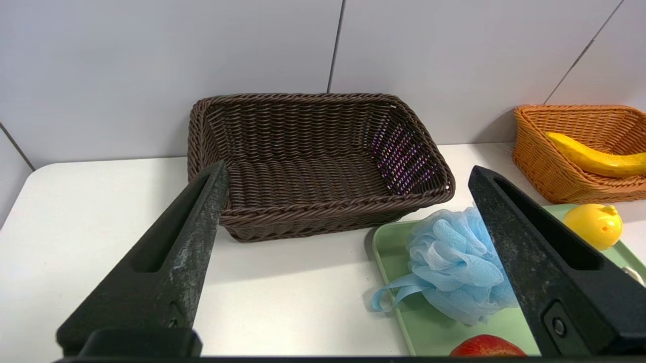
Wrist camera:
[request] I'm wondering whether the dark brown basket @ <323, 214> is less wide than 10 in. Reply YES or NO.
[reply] YES
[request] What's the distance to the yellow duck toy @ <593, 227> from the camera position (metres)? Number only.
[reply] 0.350
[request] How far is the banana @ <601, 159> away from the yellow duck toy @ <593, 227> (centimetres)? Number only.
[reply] 28.6
